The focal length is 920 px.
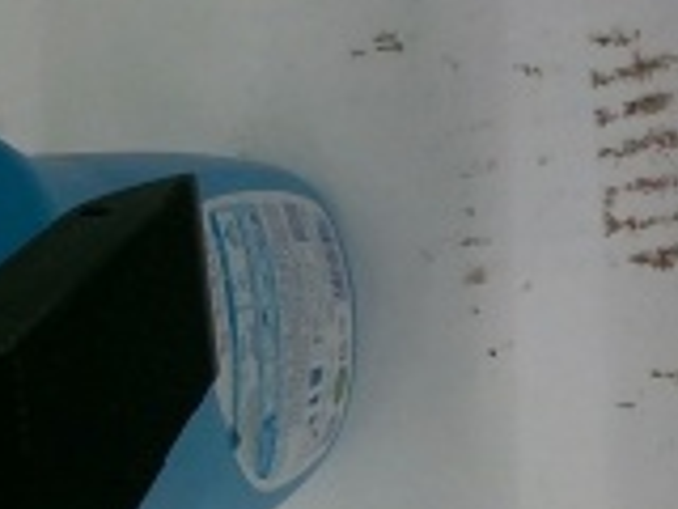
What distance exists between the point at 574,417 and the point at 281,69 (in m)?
0.136

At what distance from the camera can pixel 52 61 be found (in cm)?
30.4

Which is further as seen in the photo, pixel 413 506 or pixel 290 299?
pixel 413 506

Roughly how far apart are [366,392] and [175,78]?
0.367 feet

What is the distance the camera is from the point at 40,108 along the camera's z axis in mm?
305

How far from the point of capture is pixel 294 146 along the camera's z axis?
285mm

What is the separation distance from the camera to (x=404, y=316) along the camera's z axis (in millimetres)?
278

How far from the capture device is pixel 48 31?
0.997 ft

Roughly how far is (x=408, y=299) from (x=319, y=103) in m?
0.065

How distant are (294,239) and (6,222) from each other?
113 mm

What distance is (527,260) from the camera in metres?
0.268

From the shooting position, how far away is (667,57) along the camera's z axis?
25.6 cm

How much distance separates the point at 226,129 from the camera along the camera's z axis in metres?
0.290

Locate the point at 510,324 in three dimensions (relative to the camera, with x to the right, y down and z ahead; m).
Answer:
(0.051, 0.021, 0.270)

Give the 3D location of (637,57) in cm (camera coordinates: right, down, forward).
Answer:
(8.8, -5.8, 25.8)

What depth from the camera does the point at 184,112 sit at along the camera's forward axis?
0.293 m

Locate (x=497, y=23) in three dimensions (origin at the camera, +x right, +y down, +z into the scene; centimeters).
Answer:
(4.7, -6.9, 26.9)

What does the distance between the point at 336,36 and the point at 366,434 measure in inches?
4.71

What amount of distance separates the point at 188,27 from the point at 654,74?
14.3cm
